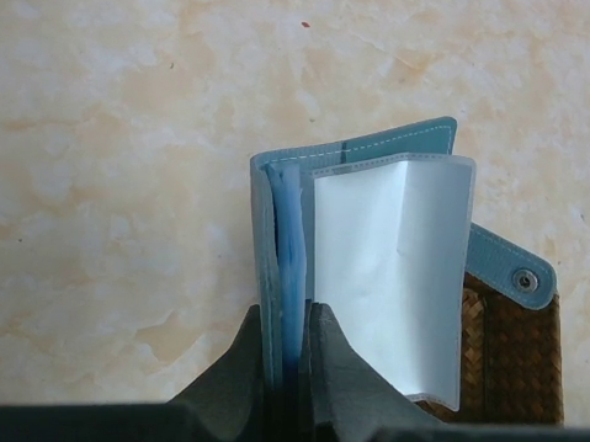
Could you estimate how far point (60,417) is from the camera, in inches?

About 1.3 in

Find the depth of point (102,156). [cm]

About 36.2 cm

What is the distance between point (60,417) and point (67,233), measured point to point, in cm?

About 33.4 cm

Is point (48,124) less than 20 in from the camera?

Yes

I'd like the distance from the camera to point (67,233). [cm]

About 34.1 cm

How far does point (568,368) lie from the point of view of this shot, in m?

About 0.459 m

